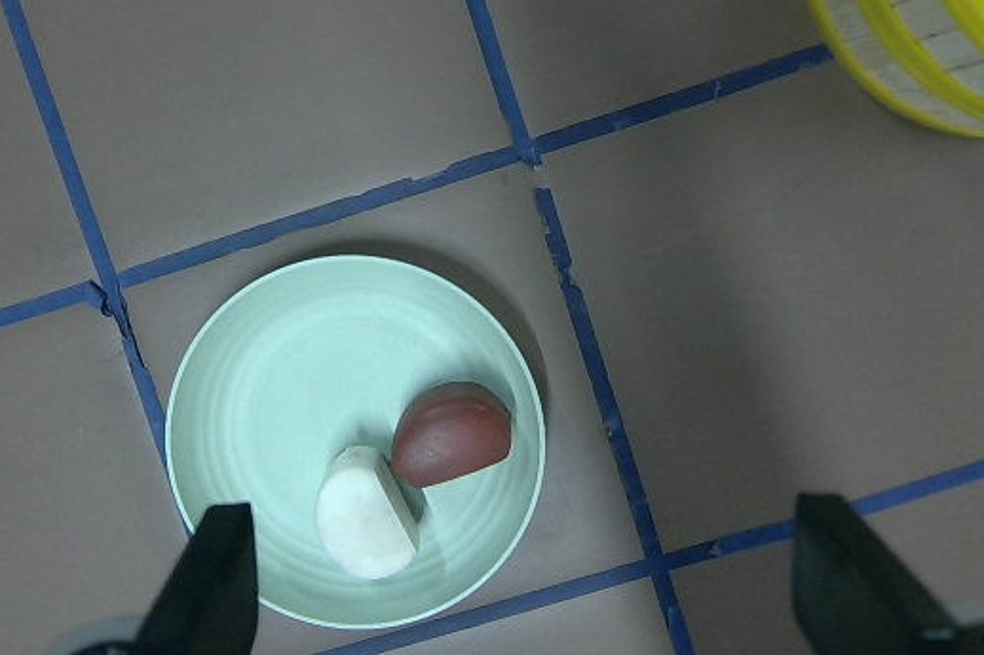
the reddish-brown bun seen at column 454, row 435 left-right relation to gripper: Left.
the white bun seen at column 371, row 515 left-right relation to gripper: Left.
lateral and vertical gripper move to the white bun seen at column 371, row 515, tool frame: 5.5 cm left, 13.2 cm down.
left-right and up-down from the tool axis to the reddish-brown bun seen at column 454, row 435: 1.2 cm left, 9.0 cm down.
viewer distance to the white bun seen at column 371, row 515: 45.2 cm.
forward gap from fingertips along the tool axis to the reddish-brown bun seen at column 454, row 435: 27.8 cm.
